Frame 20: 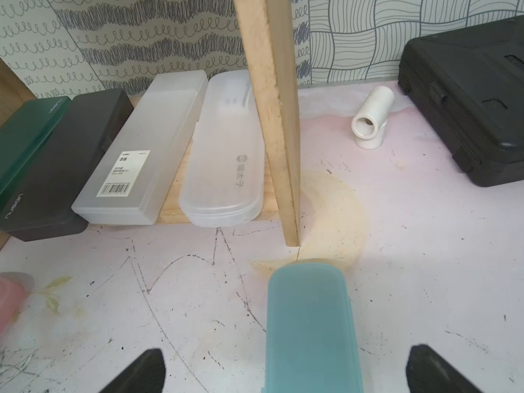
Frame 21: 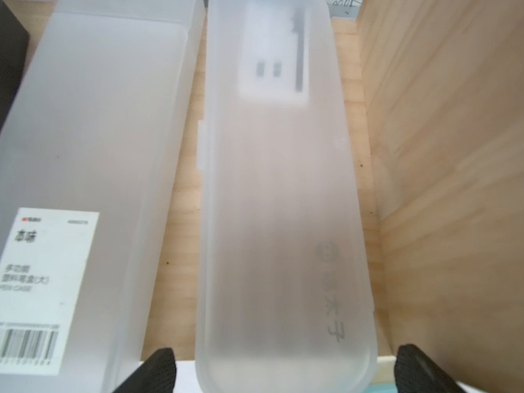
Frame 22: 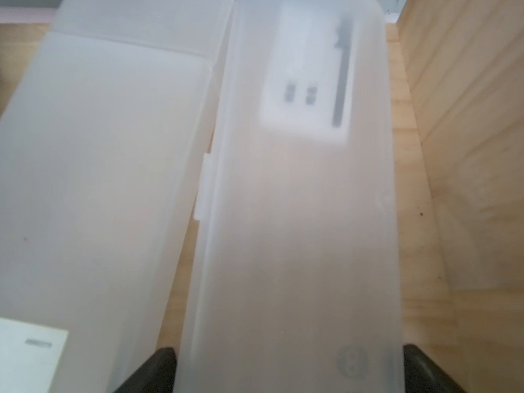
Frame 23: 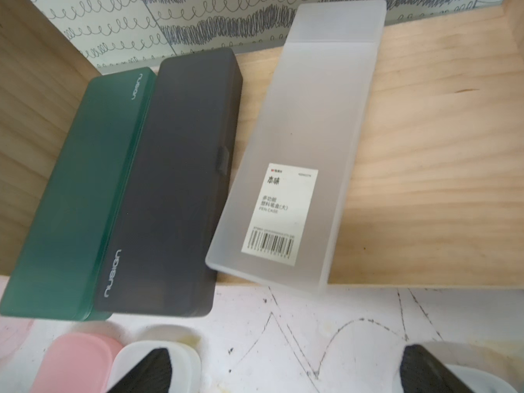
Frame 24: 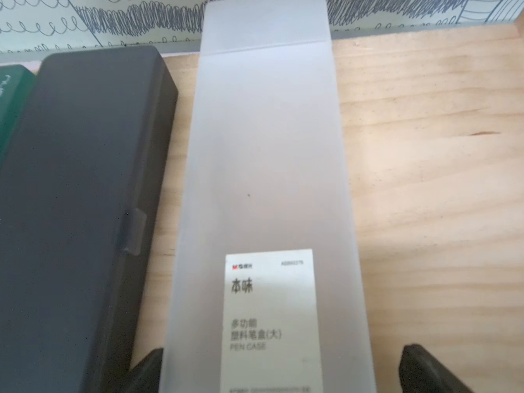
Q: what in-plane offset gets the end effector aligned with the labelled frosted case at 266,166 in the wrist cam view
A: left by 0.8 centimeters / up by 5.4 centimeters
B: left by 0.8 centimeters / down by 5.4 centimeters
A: A: left by 0.8 centimeters / up by 5.4 centimeters
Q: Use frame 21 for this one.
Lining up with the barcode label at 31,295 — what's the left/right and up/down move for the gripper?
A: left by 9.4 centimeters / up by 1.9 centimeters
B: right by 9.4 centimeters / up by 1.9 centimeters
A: A: left by 9.4 centimeters / up by 1.9 centimeters
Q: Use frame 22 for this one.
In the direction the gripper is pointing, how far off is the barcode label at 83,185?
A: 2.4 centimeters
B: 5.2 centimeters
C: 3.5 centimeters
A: A: 2.4 centimeters
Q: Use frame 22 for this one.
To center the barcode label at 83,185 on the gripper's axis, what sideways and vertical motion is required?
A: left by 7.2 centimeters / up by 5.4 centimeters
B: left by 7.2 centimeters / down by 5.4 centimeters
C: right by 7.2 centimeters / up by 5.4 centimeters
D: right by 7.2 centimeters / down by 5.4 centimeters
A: A: left by 7.2 centimeters / up by 5.4 centimeters
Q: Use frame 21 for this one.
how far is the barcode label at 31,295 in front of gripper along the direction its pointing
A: 1.0 centimeters
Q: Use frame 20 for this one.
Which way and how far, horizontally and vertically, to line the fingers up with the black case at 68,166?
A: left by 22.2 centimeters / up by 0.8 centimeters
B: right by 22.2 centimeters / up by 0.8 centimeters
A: A: left by 22.2 centimeters / up by 0.8 centimeters
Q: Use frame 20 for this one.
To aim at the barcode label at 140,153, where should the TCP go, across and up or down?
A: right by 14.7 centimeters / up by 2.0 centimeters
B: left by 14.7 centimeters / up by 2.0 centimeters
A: B: left by 14.7 centimeters / up by 2.0 centimeters
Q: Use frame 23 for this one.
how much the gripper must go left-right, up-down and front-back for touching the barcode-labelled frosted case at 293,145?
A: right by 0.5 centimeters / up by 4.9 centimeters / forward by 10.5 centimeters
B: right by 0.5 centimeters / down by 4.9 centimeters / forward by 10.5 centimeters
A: A: right by 0.5 centimeters / up by 4.9 centimeters / forward by 10.5 centimeters
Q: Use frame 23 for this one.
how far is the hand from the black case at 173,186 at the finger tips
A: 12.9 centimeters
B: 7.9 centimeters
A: A: 12.9 centimeters
